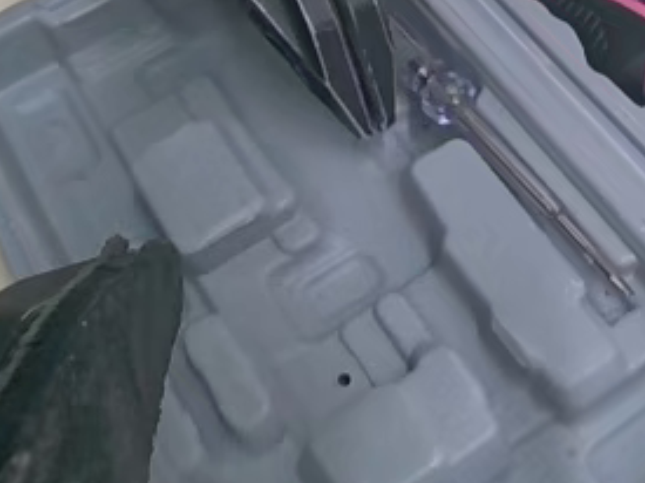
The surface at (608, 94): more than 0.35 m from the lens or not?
No.

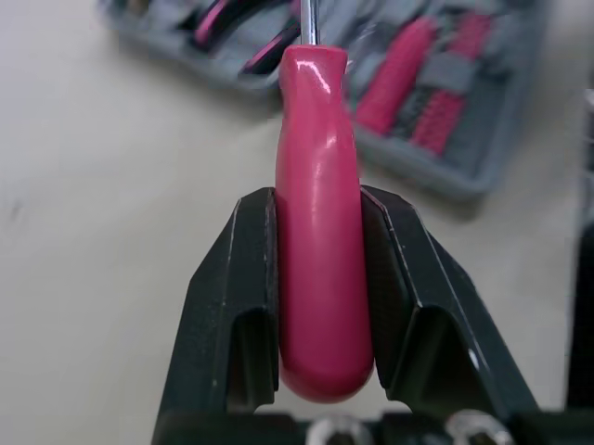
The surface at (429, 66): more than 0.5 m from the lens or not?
No.

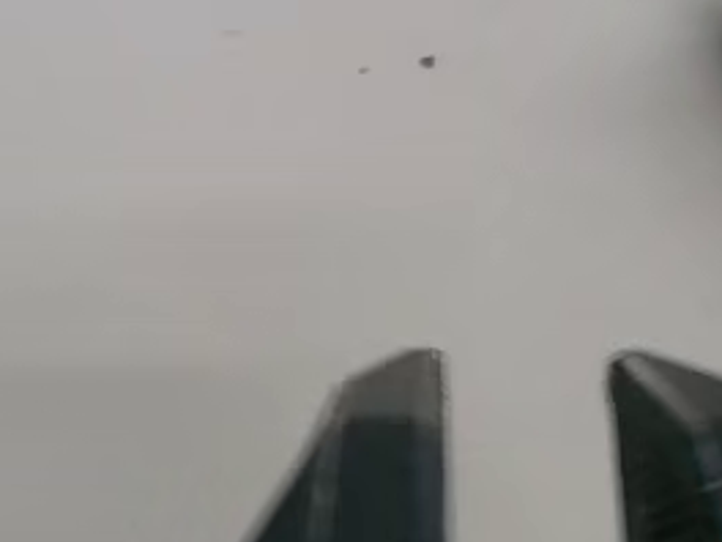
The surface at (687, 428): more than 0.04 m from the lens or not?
Yes.

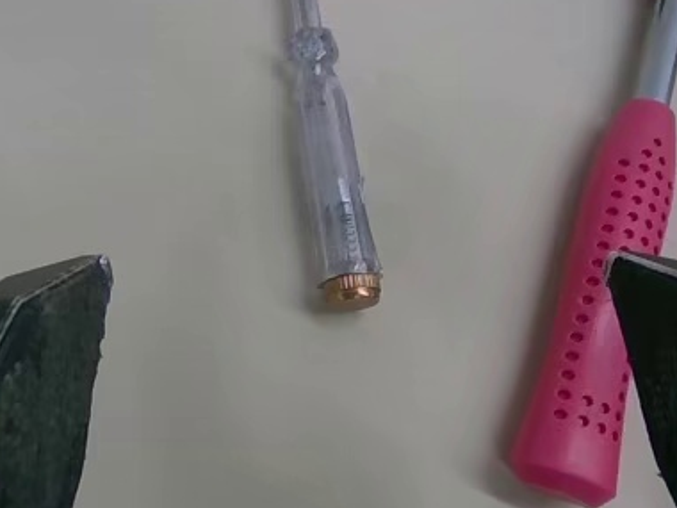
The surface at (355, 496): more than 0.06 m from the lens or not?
Yes.

